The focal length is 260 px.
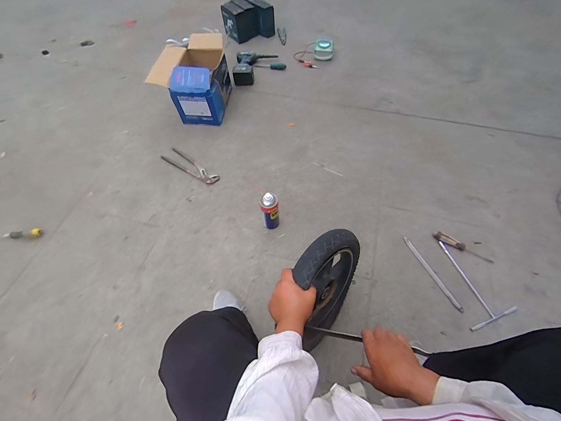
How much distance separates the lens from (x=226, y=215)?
3.348ft

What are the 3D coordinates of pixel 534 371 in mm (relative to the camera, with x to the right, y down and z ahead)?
(430, 273, 426)

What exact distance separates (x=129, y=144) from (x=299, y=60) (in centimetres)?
110.9

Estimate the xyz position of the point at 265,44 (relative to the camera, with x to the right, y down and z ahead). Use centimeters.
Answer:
(-10.3, -112.9, 176.3)

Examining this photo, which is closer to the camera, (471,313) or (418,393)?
(418,393)

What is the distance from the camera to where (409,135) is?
50.19 inches

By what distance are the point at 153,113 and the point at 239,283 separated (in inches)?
40.84

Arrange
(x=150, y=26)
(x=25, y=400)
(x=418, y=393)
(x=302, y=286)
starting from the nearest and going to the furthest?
(x=418, y=393)
(x=302, y=286)
(x=25, y=400)
(x=150, y=26)

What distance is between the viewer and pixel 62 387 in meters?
0.732

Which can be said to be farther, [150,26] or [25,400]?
[150,26]

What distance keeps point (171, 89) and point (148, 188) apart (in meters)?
0.459

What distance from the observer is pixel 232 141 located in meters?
1.290

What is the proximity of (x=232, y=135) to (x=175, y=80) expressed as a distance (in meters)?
0.342

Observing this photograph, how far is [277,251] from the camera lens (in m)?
0.953

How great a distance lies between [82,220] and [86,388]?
0.596 metres

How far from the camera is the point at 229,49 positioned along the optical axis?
5.835 feet

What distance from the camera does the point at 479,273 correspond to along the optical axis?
91.0 centimetres

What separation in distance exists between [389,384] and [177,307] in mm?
690

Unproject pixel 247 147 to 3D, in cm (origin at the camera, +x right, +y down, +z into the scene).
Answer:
(-15.6, -30.1, 125.0)

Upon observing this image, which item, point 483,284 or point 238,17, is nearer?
point 483,284

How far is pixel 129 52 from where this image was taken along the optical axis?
1739 mm

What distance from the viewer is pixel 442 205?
1.085 meters

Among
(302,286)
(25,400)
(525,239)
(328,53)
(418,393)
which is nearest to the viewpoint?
(418,393)
